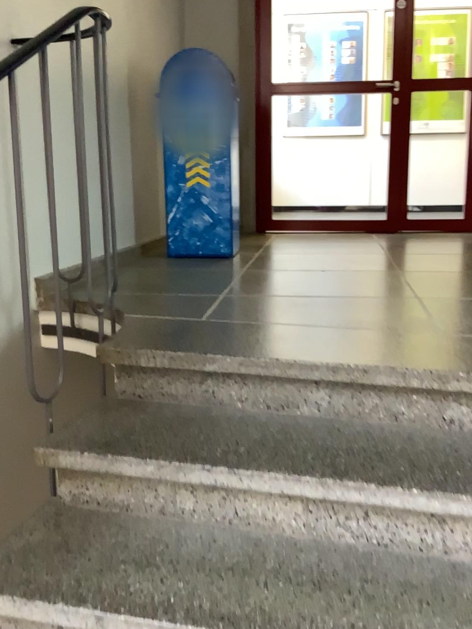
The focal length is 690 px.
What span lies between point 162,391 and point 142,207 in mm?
2049

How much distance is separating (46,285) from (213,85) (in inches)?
59.7

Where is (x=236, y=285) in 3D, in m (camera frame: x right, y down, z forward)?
(0.00, -0.12, 2.79)

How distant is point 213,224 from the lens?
12.1 feet

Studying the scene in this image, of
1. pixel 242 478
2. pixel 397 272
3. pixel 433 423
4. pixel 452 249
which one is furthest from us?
pixel 452 249

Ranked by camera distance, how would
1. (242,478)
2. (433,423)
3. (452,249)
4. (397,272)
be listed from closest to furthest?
(242,478) < (433,423) < (397,272) < (452,249)

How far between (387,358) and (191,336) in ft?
1.89

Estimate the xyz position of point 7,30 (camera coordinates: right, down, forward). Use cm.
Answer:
(-77, -95, 231)

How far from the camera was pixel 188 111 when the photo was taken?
3.60 metres

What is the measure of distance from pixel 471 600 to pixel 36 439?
170 cm

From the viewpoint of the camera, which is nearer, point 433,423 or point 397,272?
point 433,423

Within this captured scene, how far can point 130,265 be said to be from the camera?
3.35 metres

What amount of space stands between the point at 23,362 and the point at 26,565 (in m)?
0.84

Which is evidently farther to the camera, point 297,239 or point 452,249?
point 297,239

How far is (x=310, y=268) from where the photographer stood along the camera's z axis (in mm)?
3126

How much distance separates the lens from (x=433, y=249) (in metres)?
3.70

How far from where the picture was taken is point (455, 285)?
265cm

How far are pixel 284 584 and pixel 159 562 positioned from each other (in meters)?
0.27

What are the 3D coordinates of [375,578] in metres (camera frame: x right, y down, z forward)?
(0.27, 0.52, 1.37)

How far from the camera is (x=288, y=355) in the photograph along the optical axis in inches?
70.2

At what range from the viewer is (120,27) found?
3511 mm

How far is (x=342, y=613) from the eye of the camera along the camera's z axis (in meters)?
1.27

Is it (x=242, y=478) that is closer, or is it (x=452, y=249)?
(x=242, y=478)
